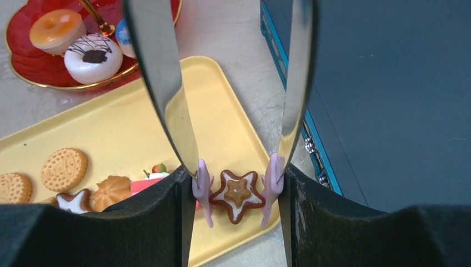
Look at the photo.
Side to side, the width of the white iced donut at (94, 55) is about 0.06 m.
Measured point to point, the white iced donut at (94, 55) and the yellow tray at (110, 126) are 0.09 m apart.
